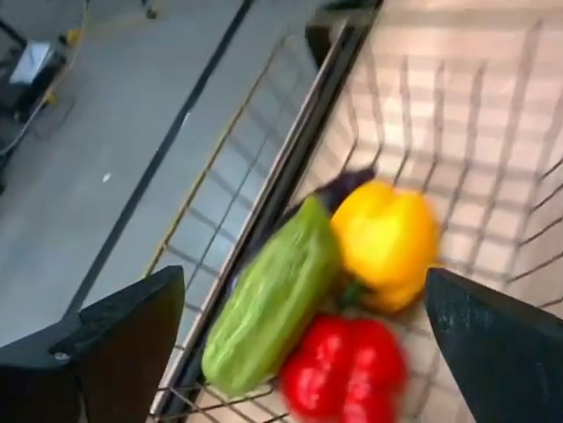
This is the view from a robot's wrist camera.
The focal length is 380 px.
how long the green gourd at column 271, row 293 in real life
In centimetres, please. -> 12.1
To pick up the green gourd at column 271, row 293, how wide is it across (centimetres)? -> 5.0
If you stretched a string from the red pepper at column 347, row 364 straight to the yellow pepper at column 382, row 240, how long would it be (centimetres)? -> 8.0
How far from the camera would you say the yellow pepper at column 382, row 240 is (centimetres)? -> 24.4
